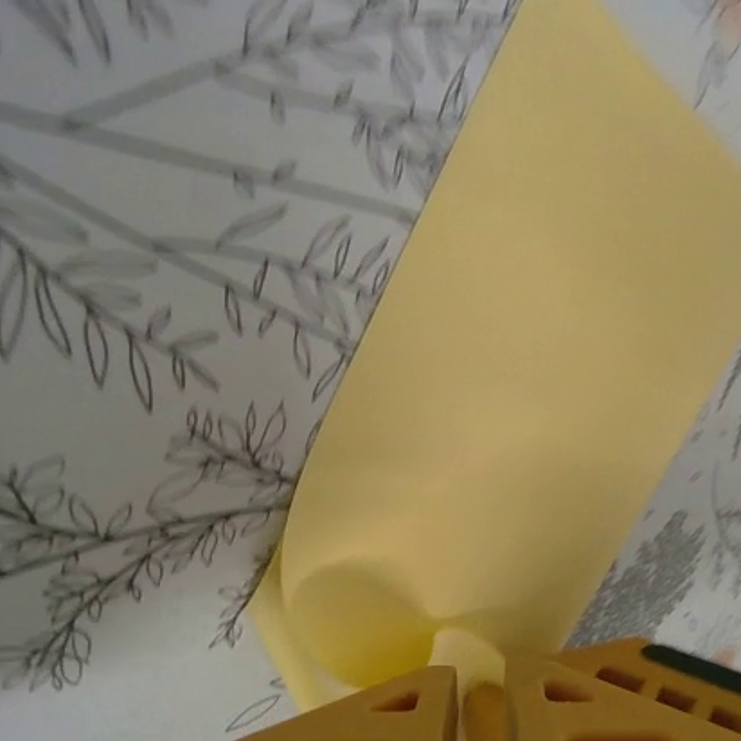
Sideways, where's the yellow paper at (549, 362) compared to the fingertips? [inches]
0.5 in to the right, roughly.
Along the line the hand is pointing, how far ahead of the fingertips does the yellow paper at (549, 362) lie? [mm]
Around 56 mm to go.
